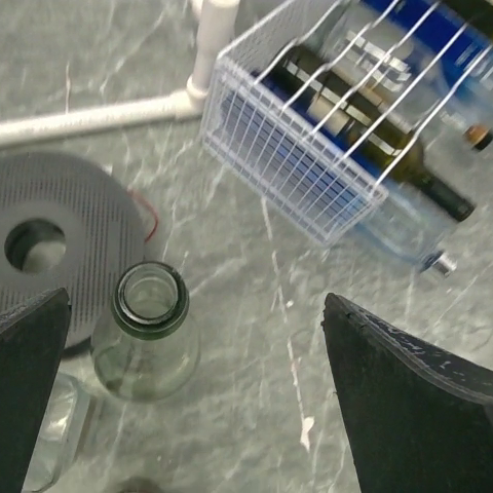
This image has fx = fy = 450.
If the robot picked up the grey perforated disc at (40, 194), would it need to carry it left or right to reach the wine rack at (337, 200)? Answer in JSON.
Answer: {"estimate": "right"}
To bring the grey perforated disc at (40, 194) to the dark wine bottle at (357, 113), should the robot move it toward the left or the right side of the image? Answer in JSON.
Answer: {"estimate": "right"}
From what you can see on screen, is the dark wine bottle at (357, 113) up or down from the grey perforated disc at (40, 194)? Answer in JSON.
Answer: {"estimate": "up"}
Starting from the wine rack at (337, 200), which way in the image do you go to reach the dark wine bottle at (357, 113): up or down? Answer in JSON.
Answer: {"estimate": "up"}
